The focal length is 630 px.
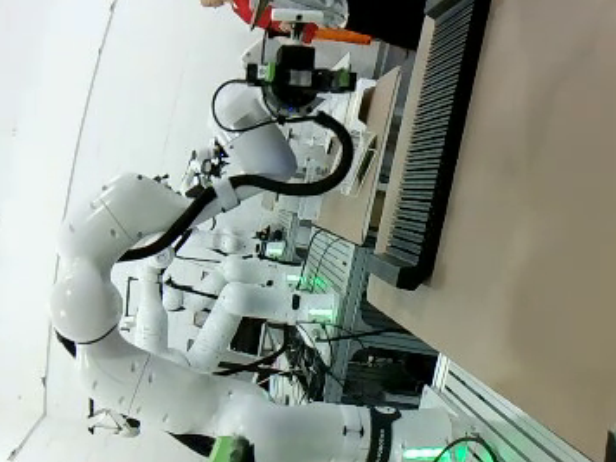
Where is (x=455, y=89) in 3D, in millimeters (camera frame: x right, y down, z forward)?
(206, -205, 859)

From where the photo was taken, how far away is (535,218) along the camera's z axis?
60.6 centimetres

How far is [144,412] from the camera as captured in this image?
94.0 cm

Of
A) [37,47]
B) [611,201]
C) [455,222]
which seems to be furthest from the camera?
[37,47]

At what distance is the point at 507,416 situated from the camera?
850 millimetres

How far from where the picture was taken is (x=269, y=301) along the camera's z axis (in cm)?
220.7

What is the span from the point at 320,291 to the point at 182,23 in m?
3.010

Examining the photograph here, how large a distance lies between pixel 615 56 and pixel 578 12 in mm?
109

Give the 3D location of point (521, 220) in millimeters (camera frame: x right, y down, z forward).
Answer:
(225, -13, 634)

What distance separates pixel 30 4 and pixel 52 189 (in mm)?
1478

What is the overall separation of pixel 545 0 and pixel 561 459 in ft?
1.860

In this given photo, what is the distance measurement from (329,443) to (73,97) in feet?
14.252

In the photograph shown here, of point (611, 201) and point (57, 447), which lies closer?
point (611, 201)

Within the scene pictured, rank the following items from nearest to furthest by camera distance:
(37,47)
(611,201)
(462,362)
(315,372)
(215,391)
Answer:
(611,201), (462,362), (215,391), (315,372), (37,47)

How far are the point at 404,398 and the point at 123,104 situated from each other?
11.181ft

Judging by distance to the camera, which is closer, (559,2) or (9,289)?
(559,2)

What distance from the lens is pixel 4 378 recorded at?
487.0 centimetres

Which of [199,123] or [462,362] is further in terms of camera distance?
[199,123]

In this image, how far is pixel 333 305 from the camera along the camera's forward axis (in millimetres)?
2202

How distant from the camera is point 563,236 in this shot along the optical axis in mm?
545

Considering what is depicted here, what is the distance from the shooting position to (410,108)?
1.128 meters

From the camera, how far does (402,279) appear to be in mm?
869

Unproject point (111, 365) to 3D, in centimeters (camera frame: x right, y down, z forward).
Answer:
(-30.7, 20.1, 91.8)
